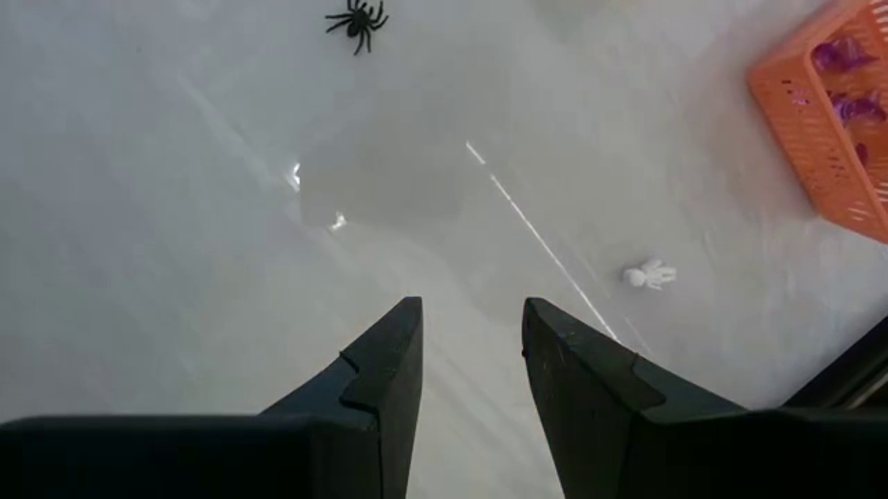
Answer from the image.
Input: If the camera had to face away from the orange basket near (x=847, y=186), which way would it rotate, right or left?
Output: left
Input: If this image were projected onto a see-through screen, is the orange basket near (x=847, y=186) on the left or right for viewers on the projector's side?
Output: right
